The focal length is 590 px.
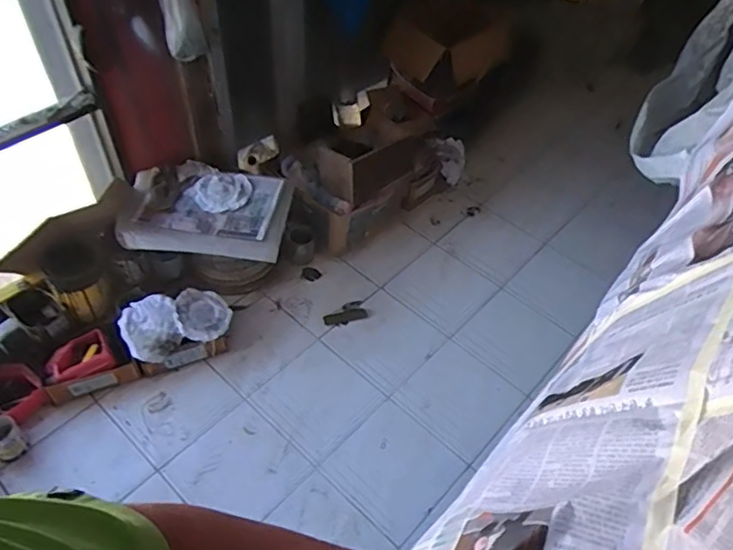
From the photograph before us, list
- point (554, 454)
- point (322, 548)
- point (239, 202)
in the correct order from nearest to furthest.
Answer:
1. point (322, 548)
2. point (554, 454)
3. point (239, 202)

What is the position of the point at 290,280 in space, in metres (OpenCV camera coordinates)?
(-0.268, 0.020, 2.079)

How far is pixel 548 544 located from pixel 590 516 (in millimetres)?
42

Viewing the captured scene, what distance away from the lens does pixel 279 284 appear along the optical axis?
2063 millimetres

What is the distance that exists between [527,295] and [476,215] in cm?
48.1

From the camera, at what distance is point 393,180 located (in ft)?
6.74

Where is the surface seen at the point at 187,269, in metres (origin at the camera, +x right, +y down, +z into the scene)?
(-0.599, -0.019, 1.977)

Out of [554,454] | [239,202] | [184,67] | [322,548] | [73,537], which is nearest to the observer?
[73,537]

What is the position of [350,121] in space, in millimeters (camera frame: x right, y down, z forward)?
(-62, -591, 2284)

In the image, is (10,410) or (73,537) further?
(10,410)

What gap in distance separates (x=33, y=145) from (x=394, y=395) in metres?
1.28

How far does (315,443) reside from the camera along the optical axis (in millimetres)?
1727

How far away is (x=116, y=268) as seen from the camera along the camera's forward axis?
1.94m

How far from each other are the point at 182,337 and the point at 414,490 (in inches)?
31.45

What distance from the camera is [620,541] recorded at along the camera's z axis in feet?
1.52

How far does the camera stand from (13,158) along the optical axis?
1.76m

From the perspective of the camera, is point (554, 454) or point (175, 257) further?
point (175, 257)

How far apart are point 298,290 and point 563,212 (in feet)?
3.70

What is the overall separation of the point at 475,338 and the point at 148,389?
1.04 meters

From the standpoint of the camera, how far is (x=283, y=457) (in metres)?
1.69

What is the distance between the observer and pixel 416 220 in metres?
2.29

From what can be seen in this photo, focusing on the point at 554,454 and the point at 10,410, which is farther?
the point at 10,410

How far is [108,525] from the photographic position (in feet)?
1.25
